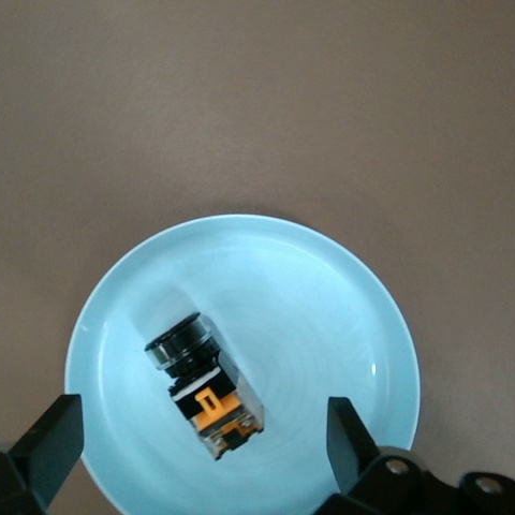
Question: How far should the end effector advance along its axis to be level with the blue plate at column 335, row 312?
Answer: approximately 2.5 inches

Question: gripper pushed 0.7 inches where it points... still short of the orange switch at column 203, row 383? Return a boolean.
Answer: true

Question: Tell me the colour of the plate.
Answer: Light blue

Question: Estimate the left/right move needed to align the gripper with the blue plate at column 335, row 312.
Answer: right 2.6 inches

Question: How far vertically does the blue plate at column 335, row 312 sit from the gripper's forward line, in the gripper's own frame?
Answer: up 1.2 inches

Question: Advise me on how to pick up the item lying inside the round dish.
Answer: Grip it gently across the sides of its body, keeping the fingers clear of the dish's rim.

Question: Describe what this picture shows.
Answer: A small electrical component that looks like a push-button or rotary switch lies on a round plate on a plain surface, with the dark fingers of a gripper at the bottom edge.

